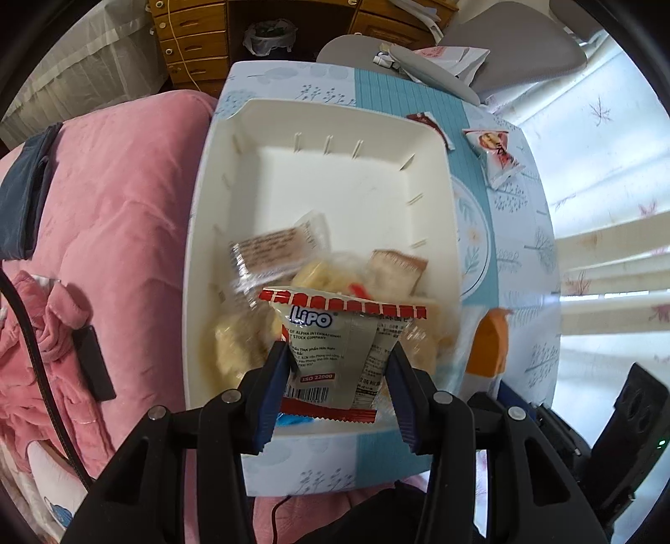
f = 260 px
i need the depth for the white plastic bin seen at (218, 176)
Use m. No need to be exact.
The camera is 0.23 m from the white plastic bin seen at (218, 176).
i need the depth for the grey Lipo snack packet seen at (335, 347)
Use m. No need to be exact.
The camera is 0.11 m from the grey Lipo snack packet seen at (335, 347).
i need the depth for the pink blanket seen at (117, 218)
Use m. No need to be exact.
The camera is 0.35 m from the pink blanket seen at (117, 218).
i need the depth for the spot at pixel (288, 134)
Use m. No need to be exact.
The camera is 0.27 m from the spot at pixel (288, 134).
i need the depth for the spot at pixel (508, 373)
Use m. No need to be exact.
The camera is 0.34 m from the spot at pixel (508, 373).
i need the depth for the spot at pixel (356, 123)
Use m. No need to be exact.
The camera is 0.25 m from the spot at pixel (356, 123).
